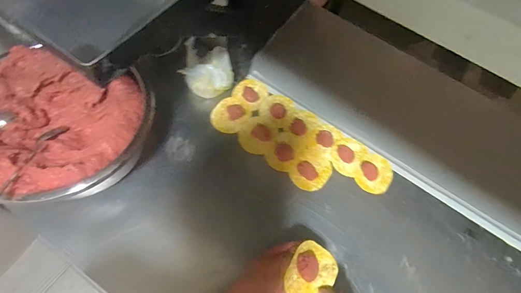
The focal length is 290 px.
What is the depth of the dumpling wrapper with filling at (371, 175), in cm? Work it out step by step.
Opposite edges: (381, 156), (368, 193)
Actual span ≈ 8.0 cm
Apparent span = sqrt((381 - 368)^2 + (193 - 156)^2) = 39 px
Depth = focal length * actual span / apparent span = 290 * 8.0 / 39 = 59.5 cm
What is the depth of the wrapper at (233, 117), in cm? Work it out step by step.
Opposite edges: (241, 101), (217, 130)
Actual span ≈ 8.1 cm
Apparent span = sqrt((241 - 217)^2 + (130 - 101)^2) = 38 px
Depth = focal length * actual span / apparent span = 290 * 8.1 / 38 = 61.8 cm
